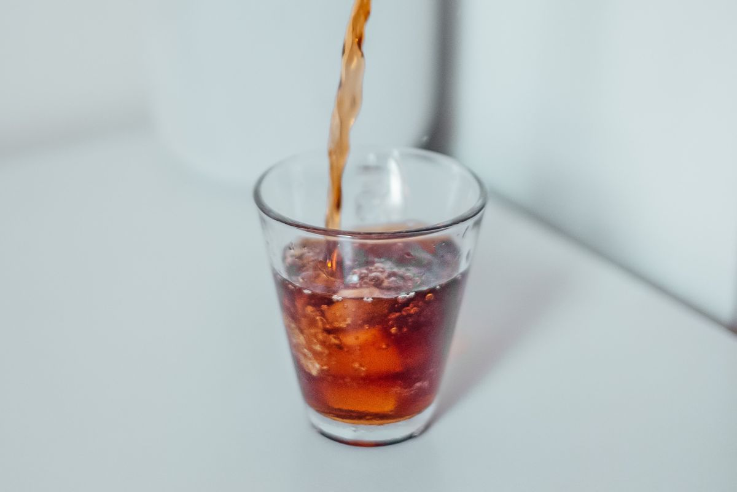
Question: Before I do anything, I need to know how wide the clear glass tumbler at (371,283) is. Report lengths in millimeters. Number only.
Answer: 66

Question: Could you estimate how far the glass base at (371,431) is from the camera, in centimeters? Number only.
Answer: 43.1

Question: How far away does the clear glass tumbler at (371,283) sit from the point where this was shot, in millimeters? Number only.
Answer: 409

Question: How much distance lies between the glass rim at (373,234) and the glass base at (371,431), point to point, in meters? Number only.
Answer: 0.082

